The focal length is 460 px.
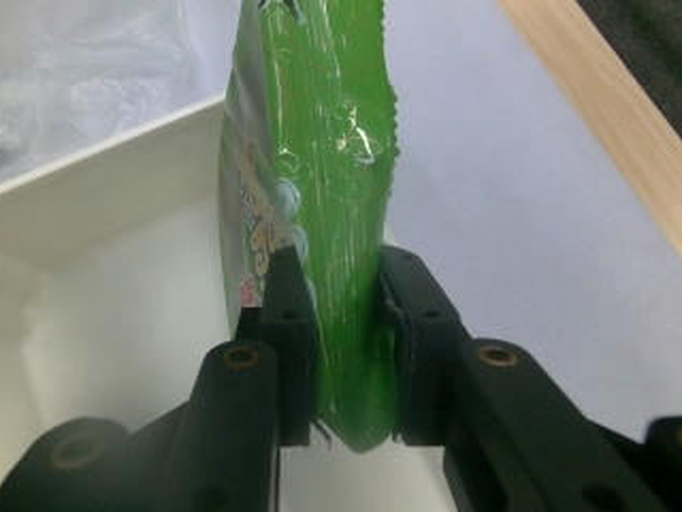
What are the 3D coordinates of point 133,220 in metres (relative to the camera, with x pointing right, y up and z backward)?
(-0.117, 0.020, -0.252)

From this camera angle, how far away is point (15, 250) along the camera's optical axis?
8.71 inches

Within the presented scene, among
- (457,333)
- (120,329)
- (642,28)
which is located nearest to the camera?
(457,333)

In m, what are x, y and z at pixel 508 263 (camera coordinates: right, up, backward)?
(0.095, -0.004, -0.275)

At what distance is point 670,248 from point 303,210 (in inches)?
10.81

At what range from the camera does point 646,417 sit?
0.841ft

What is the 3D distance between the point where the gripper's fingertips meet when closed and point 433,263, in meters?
0.168

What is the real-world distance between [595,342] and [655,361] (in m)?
0.032

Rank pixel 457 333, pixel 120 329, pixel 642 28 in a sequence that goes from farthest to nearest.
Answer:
pixel 642 28 > pixel 120 329 > pixel 457 333

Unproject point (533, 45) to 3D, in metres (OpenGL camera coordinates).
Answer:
(0.128, 0.140, -0.320)

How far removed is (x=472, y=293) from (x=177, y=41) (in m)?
0.246

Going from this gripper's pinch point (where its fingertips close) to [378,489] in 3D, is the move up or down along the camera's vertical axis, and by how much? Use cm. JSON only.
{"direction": "down", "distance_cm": 11.2}

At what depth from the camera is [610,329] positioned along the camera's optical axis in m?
0.268

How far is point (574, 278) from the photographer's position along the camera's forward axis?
0.275m

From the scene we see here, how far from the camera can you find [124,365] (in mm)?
242

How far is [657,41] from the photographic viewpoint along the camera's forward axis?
1.303 meters

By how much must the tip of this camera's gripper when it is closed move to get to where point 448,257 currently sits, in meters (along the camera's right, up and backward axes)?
(0.063, 0.006, -0.161)

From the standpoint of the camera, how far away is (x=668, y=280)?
0.278m

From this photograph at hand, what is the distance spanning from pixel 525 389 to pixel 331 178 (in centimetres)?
5.1

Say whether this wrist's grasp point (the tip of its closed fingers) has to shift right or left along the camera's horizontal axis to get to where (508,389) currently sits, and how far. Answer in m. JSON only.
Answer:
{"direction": "right", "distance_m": 0.024}

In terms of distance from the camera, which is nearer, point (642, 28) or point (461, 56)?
point (461, 56)

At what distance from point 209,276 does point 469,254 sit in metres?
0.149

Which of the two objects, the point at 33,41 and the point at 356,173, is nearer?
the point at 356,173

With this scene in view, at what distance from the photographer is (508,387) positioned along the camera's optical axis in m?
0.065

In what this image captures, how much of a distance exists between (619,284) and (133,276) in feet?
0.904

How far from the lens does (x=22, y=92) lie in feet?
0.930

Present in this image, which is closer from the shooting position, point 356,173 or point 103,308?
point 356,173
